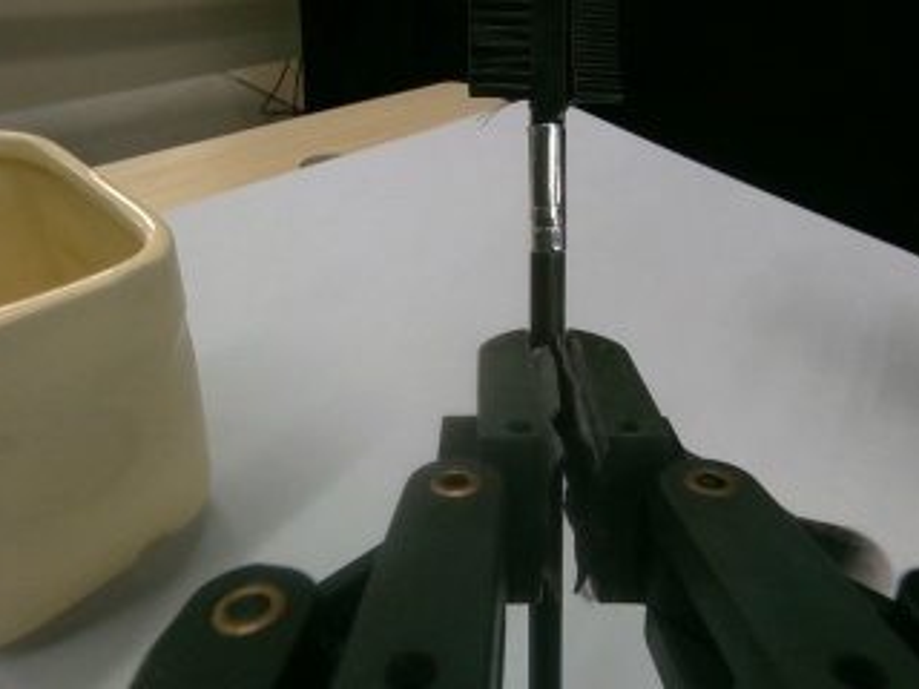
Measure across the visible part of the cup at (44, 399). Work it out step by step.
Actual span ≈ 13.3 cm
Endpoints: (44, 142), (44, 621)
Span in the image = 621 − 142 = 479 px
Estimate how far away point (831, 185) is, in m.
0.89
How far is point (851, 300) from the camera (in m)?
0.41
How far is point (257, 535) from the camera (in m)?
0.21
